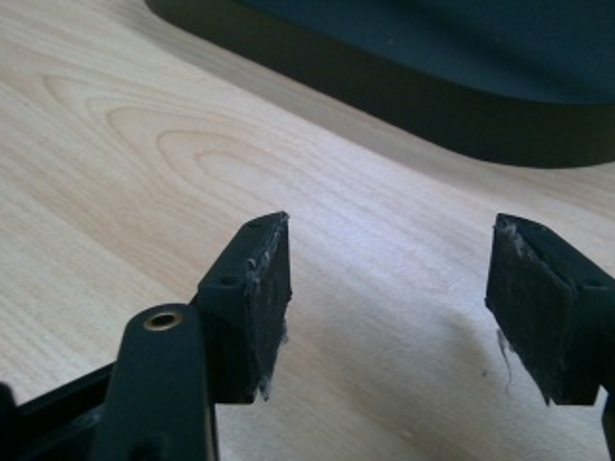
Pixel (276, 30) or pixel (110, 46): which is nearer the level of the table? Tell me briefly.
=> It's pixel (110, 46).
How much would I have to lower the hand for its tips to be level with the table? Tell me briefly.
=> I'd estimate 17mm.
